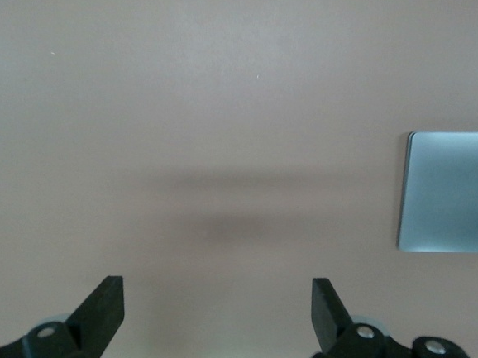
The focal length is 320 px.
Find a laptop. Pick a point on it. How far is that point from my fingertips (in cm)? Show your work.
Where the fingertips would meet: at (218, 284), depth ≈ 16.4 cm
Laptop: at (450, 213), depth ≈ 54.0 cm
Forward = object depth − fingertip depth = 54.0 − 16.4 = 37.6 cm
Right of the fingertips ≈ 37.0 cm
Down from the fingertips ≈ 2.4 cm
Straight-line distance = √(forward² + right² + down²) = √(37.6² + 37.0² + 2.4²) = 52.8 cm
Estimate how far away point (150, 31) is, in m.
0.496
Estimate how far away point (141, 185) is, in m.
0.544
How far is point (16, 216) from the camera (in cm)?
55.7
